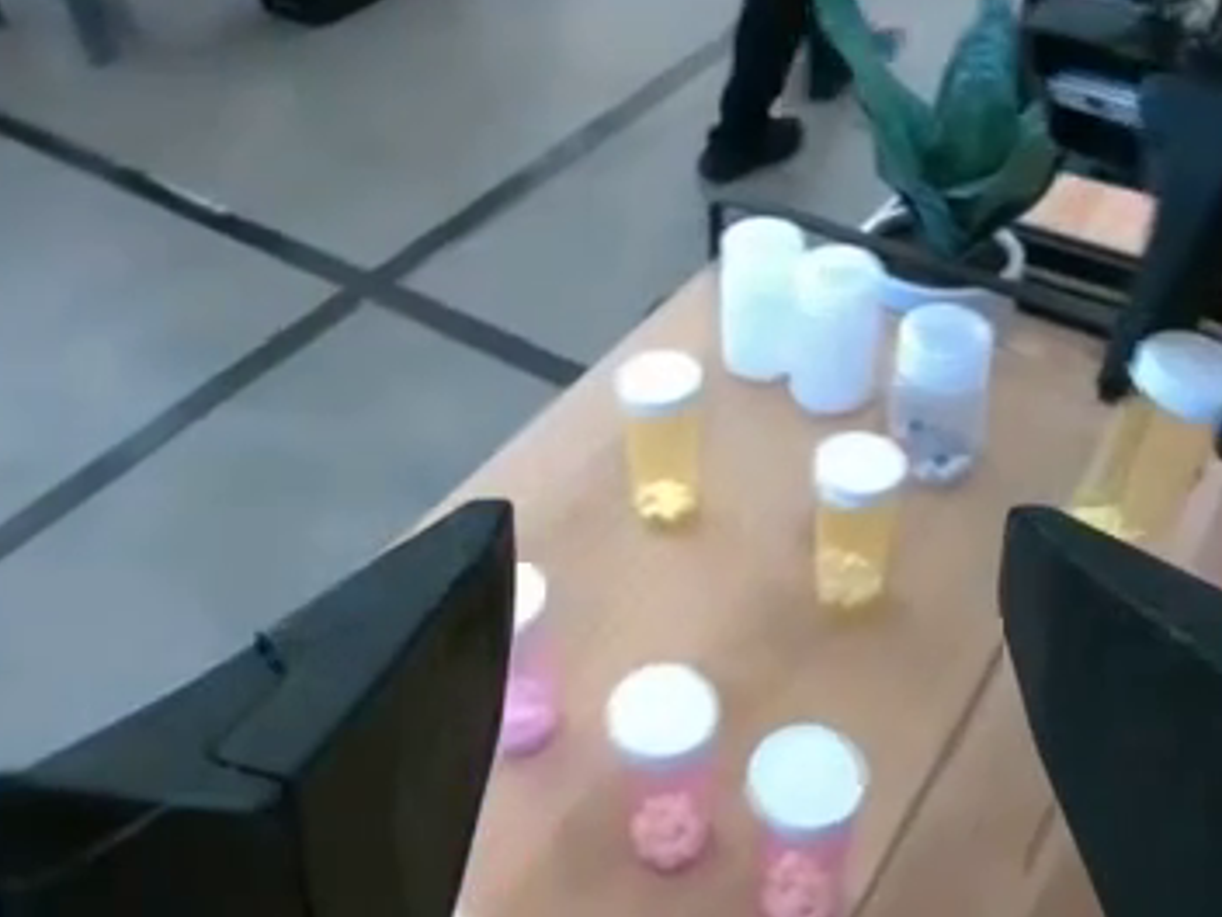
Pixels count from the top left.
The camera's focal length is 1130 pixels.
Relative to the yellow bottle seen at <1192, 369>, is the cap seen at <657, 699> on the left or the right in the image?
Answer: Left.
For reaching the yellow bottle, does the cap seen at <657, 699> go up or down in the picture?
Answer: Up.
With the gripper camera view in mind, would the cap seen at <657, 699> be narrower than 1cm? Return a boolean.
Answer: False
